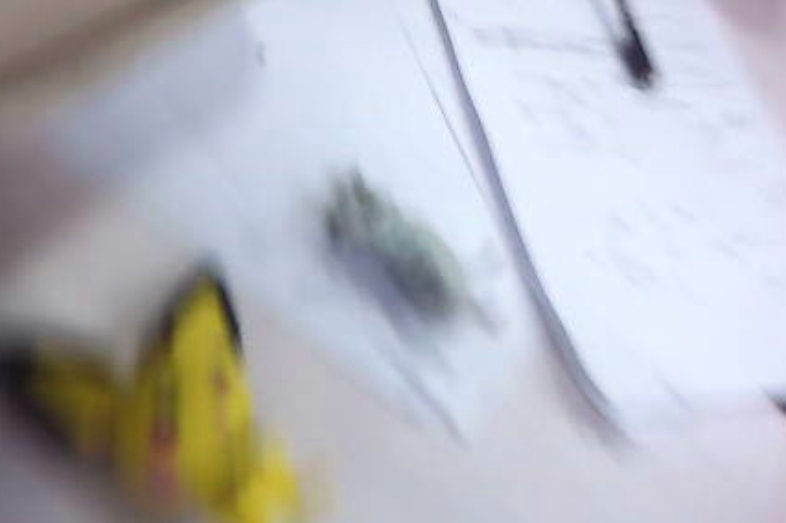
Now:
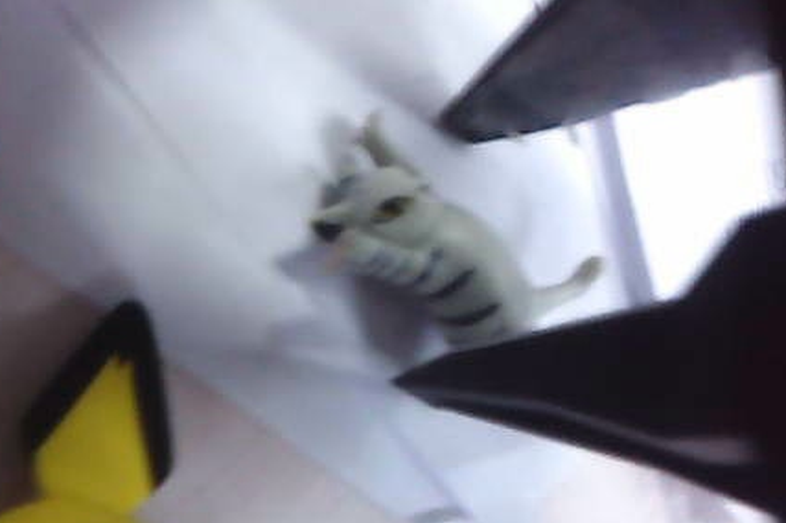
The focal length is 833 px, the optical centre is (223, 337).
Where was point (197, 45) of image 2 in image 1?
[259, 138]
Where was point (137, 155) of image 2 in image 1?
[232, 190]
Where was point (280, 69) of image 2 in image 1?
[303, 151]
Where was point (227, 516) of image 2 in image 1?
[294, 377]
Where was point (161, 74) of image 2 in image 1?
[241, 151]
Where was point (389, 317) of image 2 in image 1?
[376, 284]
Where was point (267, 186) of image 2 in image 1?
[302, 210]
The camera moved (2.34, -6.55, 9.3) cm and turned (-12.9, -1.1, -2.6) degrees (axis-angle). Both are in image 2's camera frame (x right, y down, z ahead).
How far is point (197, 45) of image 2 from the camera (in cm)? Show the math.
In image 1: (259, 138)
Lens distortion: small
Without the rotation = (259, 138) rotated by (12.9, 1.1, 2.6) degrees = (293, -73)
Shift in y = -73 − 45 = -118 px
Pixels from centre = -73 − 337 = -410 px
Depth = (focal length × move down − pixels from centre × move ahead) ÷ shift = (833 × (-6.55) − (-410) × 9.3) ÷ (-118) = (-5456.15 − (-3813)) ÷ (-118) = -1643.15 ÷ (-118) = 13.9 cm
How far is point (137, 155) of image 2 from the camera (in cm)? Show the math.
In image 1: (232, 190)
Lens distortion: small
Without the rotation = (232, 190) rotated by (12.9, 1.1, 2.6) degrees = (261, -14)
Shift in y = -14 − 155 = -169 px
Pixels from centre = -14 − 337 = -351 px
Depth = (focal length × move down − pixels from centre × move ahead) ÷ shift = (833 × (-6.55) − (-351) × 9.3) ÷ (-169) = (-5456.15 − (-3264.3)) ÷ (-169) = -2191.85 ÷ (-169) = 13.0 cm
